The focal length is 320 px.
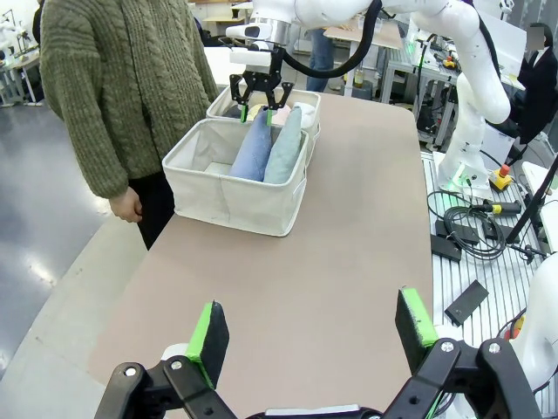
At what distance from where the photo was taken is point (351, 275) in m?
0.61

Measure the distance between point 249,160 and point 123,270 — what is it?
1.34 meters

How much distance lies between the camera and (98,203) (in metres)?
2.02

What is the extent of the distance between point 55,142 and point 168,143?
2795 millimetres

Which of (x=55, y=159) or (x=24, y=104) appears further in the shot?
(x=24, y=104)

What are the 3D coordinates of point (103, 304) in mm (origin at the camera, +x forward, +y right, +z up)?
(1468, -936, -490)

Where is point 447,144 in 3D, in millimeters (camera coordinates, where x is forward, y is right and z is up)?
(2565, 1559, 627)

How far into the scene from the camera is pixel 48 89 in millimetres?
505

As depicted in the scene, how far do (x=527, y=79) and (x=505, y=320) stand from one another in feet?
7.33

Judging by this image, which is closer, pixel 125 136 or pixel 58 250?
pixel 125 136

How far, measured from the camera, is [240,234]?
26.66 inches

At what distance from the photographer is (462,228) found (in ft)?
2.87

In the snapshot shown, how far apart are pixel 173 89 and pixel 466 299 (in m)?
0.93

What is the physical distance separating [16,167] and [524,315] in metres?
3.82

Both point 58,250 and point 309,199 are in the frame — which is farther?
point 58,250

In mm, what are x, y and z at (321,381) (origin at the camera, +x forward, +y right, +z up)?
(460, 71, -274)

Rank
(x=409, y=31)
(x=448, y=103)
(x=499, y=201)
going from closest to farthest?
(x=499, y=201), (x=448, y=103), (x=409, y=31)

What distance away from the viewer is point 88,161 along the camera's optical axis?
0.59m

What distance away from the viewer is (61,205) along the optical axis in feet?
6.60

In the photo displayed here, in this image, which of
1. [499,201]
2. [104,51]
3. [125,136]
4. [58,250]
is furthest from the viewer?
[58,250]

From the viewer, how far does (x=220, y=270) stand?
61.2cm

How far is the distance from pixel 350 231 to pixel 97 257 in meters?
1.62

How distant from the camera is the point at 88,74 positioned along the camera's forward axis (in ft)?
1.75
